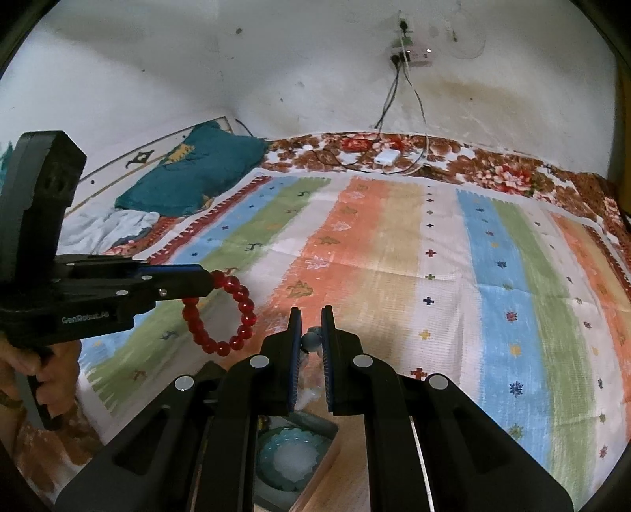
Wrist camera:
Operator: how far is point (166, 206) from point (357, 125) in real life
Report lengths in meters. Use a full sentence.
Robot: A straight line from point (357, 125) to point (166, 206) would be 0.837m long.
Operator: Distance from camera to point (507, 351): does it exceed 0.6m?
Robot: No.
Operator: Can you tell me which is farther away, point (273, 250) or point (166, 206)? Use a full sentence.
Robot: Of point (273, 250) and point (166, 206), the one sitting further away is point (166, 206).
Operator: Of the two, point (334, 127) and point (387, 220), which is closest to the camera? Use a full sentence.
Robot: Looking at point (334, 127) and point (387, 220), what sits nearer the lens is point (387, 220).
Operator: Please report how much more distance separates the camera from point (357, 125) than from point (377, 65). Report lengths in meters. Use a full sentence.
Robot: Seen from the camera, point (357, 125) lies further off than point (377, 65) by about 0.220m.
